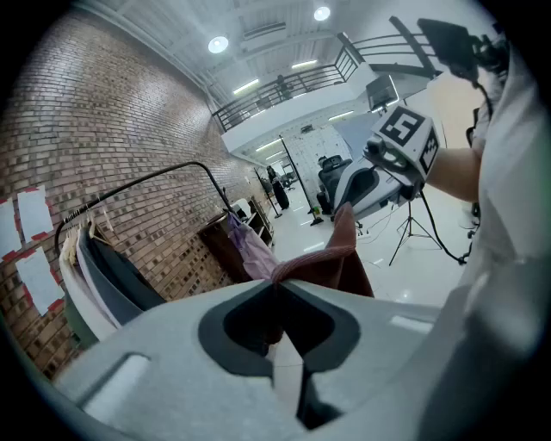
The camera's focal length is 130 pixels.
nearer to lens (pixel column 314, row 117 / pixel column 377, row 251) - pixel column 377, row 251
distance camera to pixel column 287, row 124 - 336 centimeters
distance from pixel column 314, row 117 to pixel column 377, row 251 - 422 centimeters
sensor-to-pixel column 210, row 111 distance - 322 centimeters
pixel column 156, row 188 to pixel column 190, row 122 dist - 195 centimeters
pixel column 161, row 182 depth value - 113 centimeters
estimated depth of pixel column 190, row 122 - 200 centimeters
